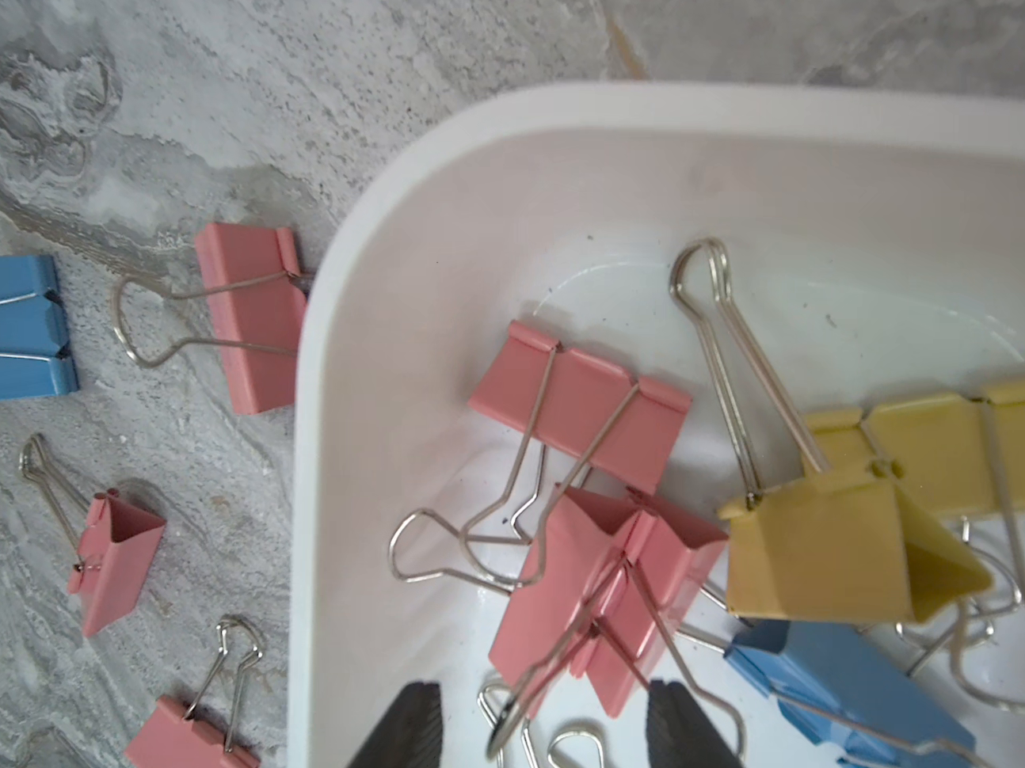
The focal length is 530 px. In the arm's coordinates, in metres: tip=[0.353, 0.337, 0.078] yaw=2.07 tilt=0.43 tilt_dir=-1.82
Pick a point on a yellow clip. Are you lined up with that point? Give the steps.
Yellow clip: at (832, 546)
Where the gripper would land: (595, 612)
Error right in the picture ≈ 0.048 m
Error up in the picture ≈ 0.024 m
Picture right, in the arm's axes = (cos(yaw), sin(yaw)) = (cos(2.07), sin(2.07)) = (-0.479, 0.878)
Picture up, in the arm's axes = (-sin(yaw), cos(yaw)) = (-0.878, -0.479)
Move = error right · picture right + error up · picture up = 0.048 · (-0.479, 0.878) + 0.024 · (-0.878, -0.479) = (-0.044, 0.031) m
New position = tip + move = (0.353, 0.337) + (-0.044, 0.031) = (0.309, 0.368) m
Distance to move = √((-0.044)² + 0.031²) = 0.054 m
Lined up (within 0.02 m)? 0.054 ≥ 0.02, so no
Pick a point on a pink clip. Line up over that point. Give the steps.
Pink clip: at (607, 589)
Where the gripper would land: (595, 612)
Error right in the picture ≈ 0.002 m
Error up in the picture ≈ 0.004 m
Picture right, in the arm's axes = (cos(yaw), sin(yaw)) = (cos(2.07), sin(2.07)) = (-0.479, 0.878)
Picture up, in the arm's axes = (-sin(yaw), cos(yaw)) = (-0.878, -0.479)
Move = error right · picture right + error up · picture up = 0.002 · (-0.479, 0.878) + 0.004 · (-0.878, -0.479) = (-0.004, 0.000) m
New position = tip + move = (0.353, 0.337) + (-0.004, 0.000) = (0.349, 0.337) m
Distance to move = √((-0.004)² + 0.000²) = 0.004 m
Lined up before moving (within 0.02 m)? 0.004 < 0.02, so yes
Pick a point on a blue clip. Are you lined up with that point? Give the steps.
Blue clip: at (847, 697)
Where the gripper would land: (595, 612)
Error right in the picture ≈ 0.057 m
Error up in the picture ≈ -0.016 m
Picture right, in the arm's axes = (cos(yaw), sin(yaw)) = (cos(2.07), sin(2.07)) = (-0.479, 0.878)
Picture up, in the arm's axes = (-sin(yaw), cos(yaw)) = (-0.878, -0.479)
Move = error right · picture right + error up · picture up = 0.057 · (-0.479, 0.878) + (-0.016) · (-0.878, -0.479) = (-0.013, 0.058) m
New position = tip + move = (0.353, 0.337) + (-0.013, 0.058) = (0.340, 0.395) m
Distance to move = √((-0.013)² + 0.058²) = 0.059 m
Lined up (within 0.02 m)? 0.059 ≥ 0.02, so no
